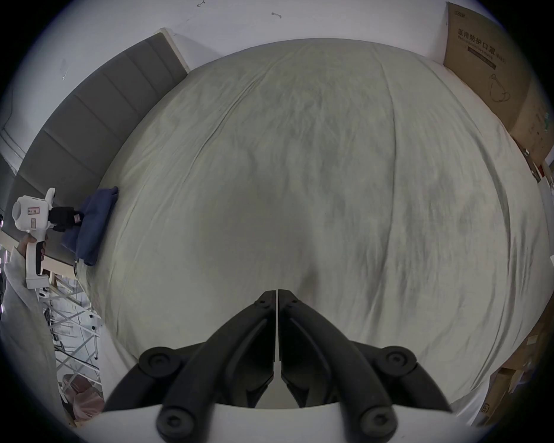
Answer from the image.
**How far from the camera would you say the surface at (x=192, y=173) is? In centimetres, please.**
21.9 centimetres

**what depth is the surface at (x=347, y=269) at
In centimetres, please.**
13.9 centimetres

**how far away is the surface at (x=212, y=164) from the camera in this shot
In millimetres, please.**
216 millimetres

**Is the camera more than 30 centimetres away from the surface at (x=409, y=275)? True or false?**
false

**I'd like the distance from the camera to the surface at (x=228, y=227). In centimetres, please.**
17.9 centimetres

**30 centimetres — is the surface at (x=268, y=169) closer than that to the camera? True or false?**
true

